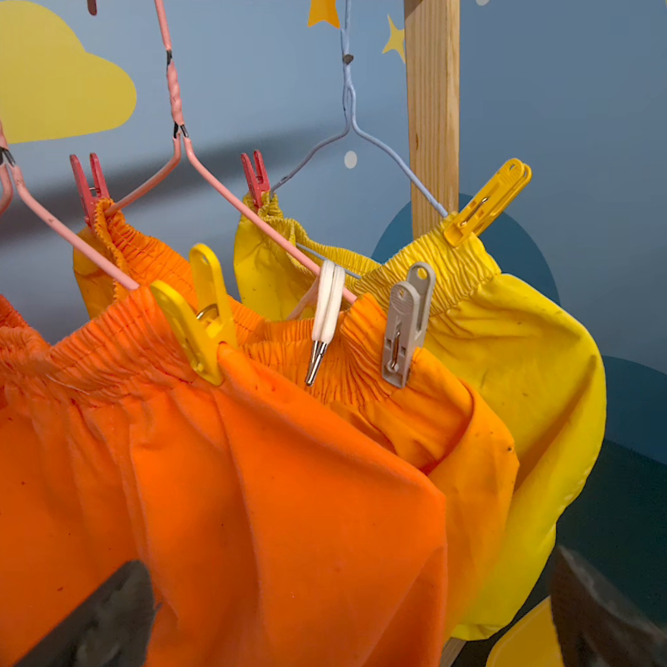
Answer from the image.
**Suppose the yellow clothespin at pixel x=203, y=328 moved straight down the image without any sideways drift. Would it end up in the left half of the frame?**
Yes

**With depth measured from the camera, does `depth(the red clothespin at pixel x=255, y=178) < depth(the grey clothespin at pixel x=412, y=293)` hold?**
No

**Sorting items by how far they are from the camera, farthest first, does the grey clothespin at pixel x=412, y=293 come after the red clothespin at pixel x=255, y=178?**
Yes

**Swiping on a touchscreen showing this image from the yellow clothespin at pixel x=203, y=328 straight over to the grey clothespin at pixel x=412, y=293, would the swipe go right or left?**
Right

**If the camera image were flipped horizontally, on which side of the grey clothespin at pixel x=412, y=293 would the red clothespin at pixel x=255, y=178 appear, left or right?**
Right

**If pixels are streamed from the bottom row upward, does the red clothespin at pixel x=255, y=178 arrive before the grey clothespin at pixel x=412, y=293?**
No

